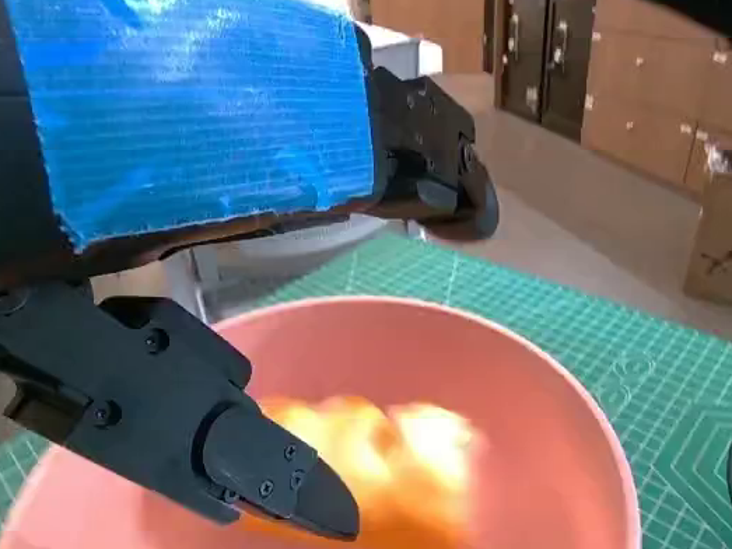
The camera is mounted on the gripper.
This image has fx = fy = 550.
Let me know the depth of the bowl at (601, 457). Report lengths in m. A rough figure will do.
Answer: About 0.17m from the camera.
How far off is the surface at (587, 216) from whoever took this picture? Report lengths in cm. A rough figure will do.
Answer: Roughly 201cm from the viewpoint.
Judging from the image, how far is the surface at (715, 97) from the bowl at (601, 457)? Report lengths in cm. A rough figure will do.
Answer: Straight line: 210cm.
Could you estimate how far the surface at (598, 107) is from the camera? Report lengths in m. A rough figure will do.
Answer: 2.37m, roughly.
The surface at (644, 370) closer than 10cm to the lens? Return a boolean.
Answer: false
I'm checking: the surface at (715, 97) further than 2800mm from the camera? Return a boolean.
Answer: false
